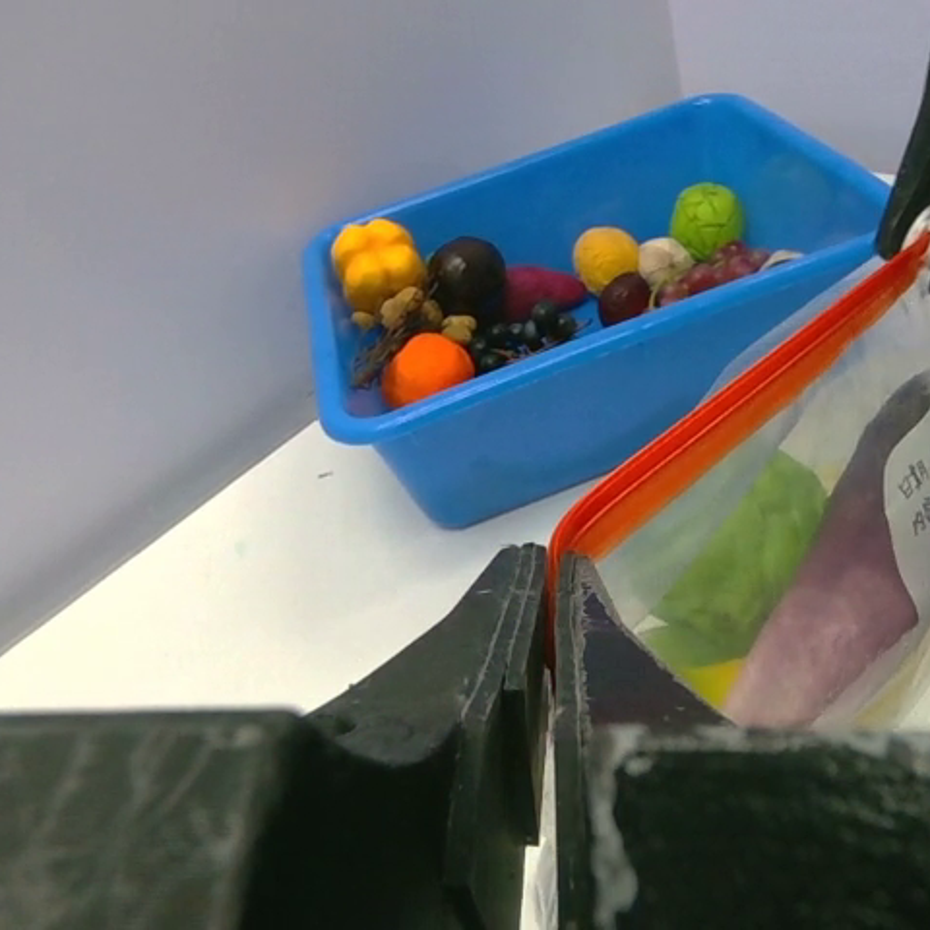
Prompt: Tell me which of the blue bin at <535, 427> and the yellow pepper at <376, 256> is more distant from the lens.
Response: the yellow pepper

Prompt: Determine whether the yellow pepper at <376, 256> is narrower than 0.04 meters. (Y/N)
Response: N

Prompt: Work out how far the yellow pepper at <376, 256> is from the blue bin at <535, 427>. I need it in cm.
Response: approx. 20.8 centimeters

